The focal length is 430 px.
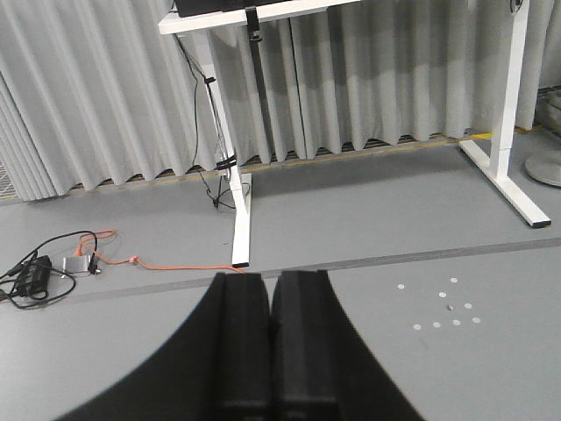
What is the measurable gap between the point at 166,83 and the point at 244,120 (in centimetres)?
40.0

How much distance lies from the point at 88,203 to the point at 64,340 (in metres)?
0.901

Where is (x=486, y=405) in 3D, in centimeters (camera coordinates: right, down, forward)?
(49.2, 48.6, 98.8)

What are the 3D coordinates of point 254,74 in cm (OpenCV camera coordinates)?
(-7.4, -52.9, 193.9)

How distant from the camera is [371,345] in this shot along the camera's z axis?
1.167m

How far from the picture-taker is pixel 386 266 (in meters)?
1.433

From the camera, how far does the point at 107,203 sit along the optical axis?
6.930ft

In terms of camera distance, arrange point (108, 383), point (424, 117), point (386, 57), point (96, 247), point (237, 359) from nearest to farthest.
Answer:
point (237, 359), point (108, 383), point (96, 247), point (386, 57), point (424, 117)

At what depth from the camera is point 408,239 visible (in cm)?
152.5

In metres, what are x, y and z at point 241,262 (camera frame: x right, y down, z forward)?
(-0.105, 0.250, 1.531)

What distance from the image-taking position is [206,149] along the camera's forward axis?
213.9 centimetres

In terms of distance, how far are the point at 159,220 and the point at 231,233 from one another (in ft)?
1.242

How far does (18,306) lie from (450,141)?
1.964 meters

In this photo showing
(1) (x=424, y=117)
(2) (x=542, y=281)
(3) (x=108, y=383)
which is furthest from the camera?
(1) (x=424, y=117)

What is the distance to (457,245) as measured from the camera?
1461 mm

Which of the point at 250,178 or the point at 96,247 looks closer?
the point at 96,247

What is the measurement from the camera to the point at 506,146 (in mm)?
1642

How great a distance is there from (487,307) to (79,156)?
1873 millimetres

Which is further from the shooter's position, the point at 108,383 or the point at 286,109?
the point at 286,109

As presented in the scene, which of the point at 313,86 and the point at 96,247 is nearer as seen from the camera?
the point at 96,247

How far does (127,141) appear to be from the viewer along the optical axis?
6.997ft

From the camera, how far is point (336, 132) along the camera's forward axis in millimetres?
2075

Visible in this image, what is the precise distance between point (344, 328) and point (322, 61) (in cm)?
191.5
